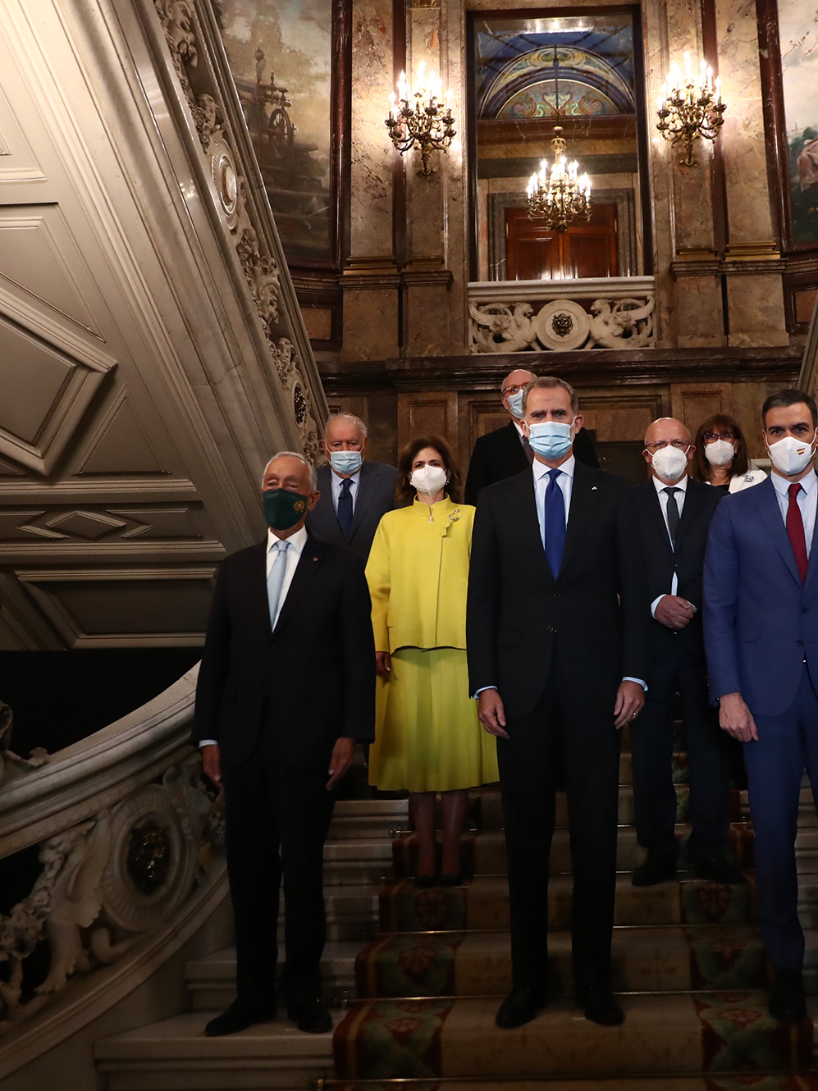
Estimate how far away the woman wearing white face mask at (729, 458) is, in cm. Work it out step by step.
Edge pixels: (706, 419), (738, 491)
Physical size ~ 29.9 cm
Size in the image = sqrt((738 - 706)**2 + (491 - 419)**2) = 79 px
Focal length ~ 1130 px
Distance from the camera = focal length * physical size / size in the image = 1130 * 29.9 / 79 = 427.7 cm
